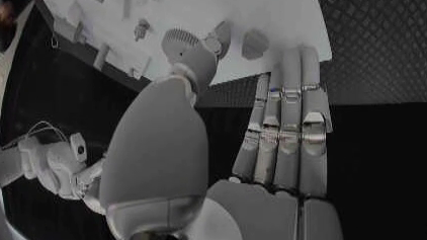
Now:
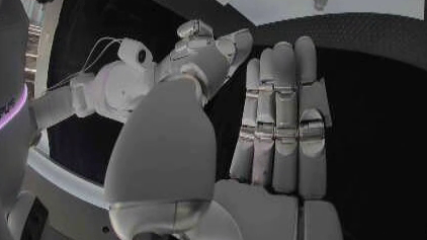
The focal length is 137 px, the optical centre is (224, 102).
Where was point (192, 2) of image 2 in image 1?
[119, 72]
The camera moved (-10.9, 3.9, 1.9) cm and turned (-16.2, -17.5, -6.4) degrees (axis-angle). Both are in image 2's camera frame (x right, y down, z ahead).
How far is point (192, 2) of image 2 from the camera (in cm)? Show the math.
Same point in image 1: (119, 72)
Lens distortion: too large to triangulate
Depth by eye ~ 41.6 cm
